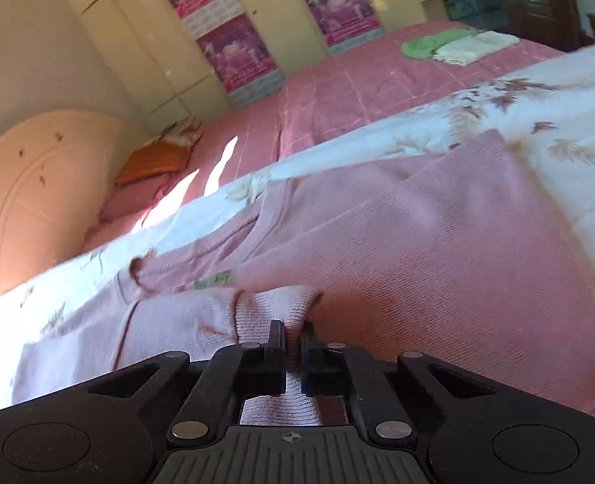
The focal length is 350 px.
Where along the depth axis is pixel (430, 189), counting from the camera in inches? 8.0
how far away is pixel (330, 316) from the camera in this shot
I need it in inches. 7.0
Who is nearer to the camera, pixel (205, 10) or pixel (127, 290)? pixel (127, 290)
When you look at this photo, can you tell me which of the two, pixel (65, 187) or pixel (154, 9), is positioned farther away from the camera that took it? pixel (154, 9)
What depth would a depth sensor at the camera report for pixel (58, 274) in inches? 17.2
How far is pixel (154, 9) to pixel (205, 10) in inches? 13.2
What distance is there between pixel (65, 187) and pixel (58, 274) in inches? 43.1
